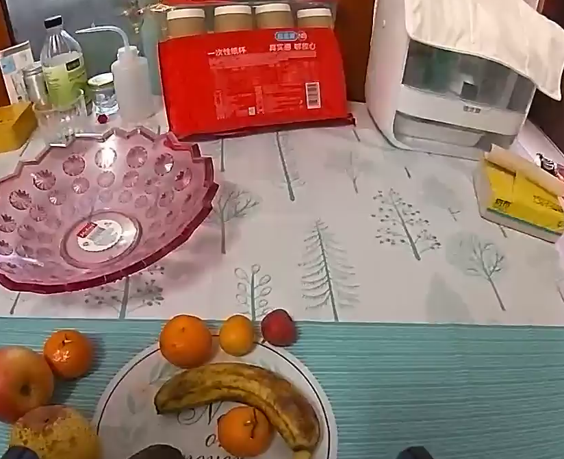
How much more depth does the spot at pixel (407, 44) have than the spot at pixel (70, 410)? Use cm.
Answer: 27.2
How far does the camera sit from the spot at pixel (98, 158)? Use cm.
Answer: 50.7
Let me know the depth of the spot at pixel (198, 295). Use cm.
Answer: 40.6
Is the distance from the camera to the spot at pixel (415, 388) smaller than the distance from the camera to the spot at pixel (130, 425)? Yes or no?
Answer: no
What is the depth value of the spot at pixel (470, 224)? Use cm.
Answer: 54.0
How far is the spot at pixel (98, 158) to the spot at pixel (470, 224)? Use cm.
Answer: 50.2
